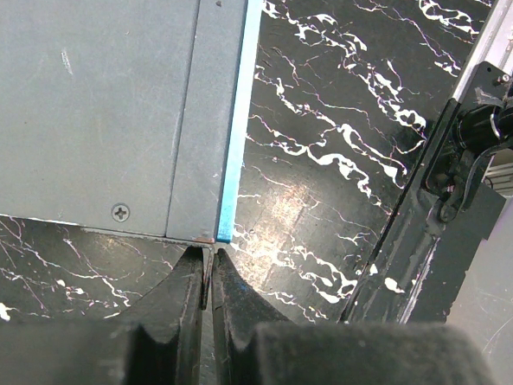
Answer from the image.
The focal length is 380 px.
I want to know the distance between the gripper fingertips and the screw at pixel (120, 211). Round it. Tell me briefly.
About 5 centimeters straight-line.
